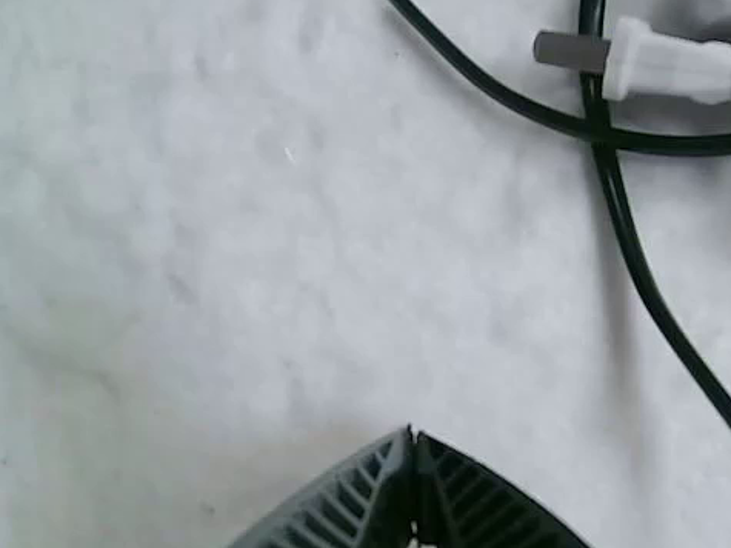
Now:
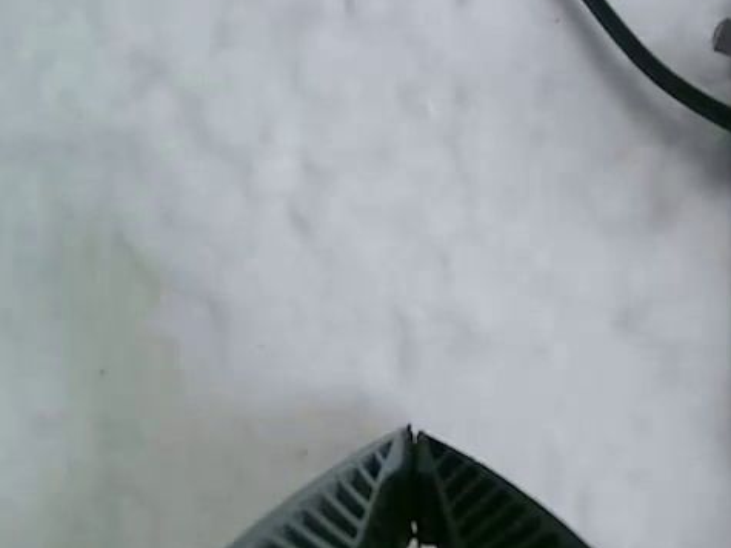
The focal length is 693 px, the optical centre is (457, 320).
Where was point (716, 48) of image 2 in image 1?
[539, 60]
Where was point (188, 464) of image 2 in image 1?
[102, 536]
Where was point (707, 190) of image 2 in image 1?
[559, 193]
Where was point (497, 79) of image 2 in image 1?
[351, 117]
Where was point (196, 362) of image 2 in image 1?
[97, 435]
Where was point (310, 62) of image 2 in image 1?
[171, 126]
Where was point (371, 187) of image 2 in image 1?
[245, 237]
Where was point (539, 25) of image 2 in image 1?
[383, 60]
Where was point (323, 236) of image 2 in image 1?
[205, 292]
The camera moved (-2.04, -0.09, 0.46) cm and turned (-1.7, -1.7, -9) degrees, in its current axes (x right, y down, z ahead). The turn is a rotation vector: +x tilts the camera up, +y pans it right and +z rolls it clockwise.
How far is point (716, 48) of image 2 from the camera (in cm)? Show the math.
Match in image 1: (539, 60)
Lens distortion: small
Without the rotation = (539, 60) rotated by (1.7, 1.7, 9) degrees = (603, 53)
Parallax in x = 603 − 716 = -113 px
Pixels from centre = 603 − 457 = 146 px
Depth = (focal length × move right − pixels from centre × move ahead) / parallax = (693 × (-2.04) − 146 × 0.46) / (-113) = (-1413.72 − 67.16) / (-113) = -1480.88 / (-113) = 13.1 cm
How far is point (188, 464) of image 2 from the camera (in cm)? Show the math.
Match in image 1: (102, 536)
Lens distortion: small
Without the rotation = (102, 536) rotated by (1.7, 1.7, 9) degrees = (103, 456)
Parallax in x = 103 − 188 = -85 px
Pixels from centre = 103 − 457 = -354 px
Depth = (focal length × move right − pixels from centre × move ahead) / parallax = (693 × (-2.04) − (-354) × 0.46) / (-85) = (-1413.72 − (-162.84)) / (-85) = -1250.88 / (-85) = 14.7 cm
